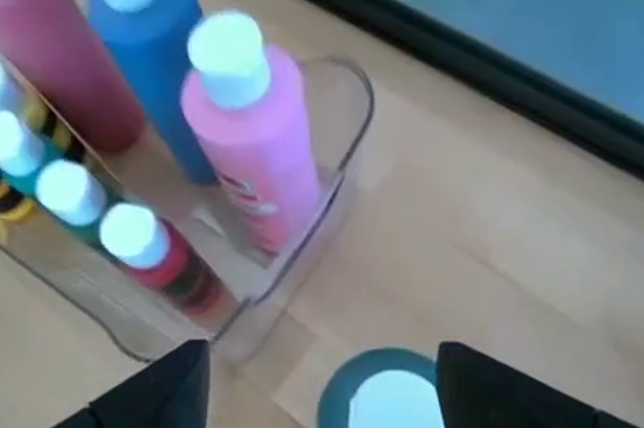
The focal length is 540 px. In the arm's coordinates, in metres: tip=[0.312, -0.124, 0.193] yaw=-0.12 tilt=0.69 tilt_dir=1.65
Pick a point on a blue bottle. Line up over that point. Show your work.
Blue bottle: at (393, 425)
Where the gripper would land: (343, 392)
Error right in the image ≈ 0.014 m
Error up in the image ≈ -0.010 m
Image right, in the arm's axes = (cos(yaw), sin(yaw)) = (cos(-0.12), sin(-0.12)) = (0.993, -0.120)
Image up, in the arm's axes = (-sin(yaw), cos(yaw)) = (0.120, 0.993)
Move = error right * image right + error up * image up = 0.014 * (0.993, -0.120) + (-0.010) * (0.120, 0.993) = (0.013, -0.012) m
Target = tip + move = (0.312, -0.124) + (0.013, -0.012) = (0.325, -0.136) m
Length of the move = sqrt(0.013^2 + (-0.012)^2) = 0.018 m
Lined up before the move (within 0.02 m)? 0.018 < 0.02, so yes
